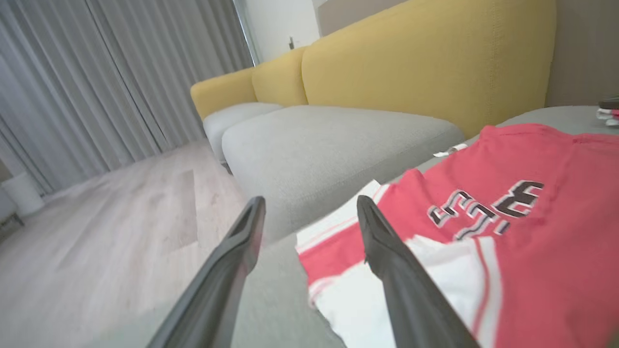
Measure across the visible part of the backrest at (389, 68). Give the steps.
Physical size ~ 109.5 cm
Edge pixels: (302, 68), (549, 68)
Apparent size = 549 - 302 = 247 px
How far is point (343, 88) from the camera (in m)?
1.11
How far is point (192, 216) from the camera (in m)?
1.24
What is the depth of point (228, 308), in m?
0.07
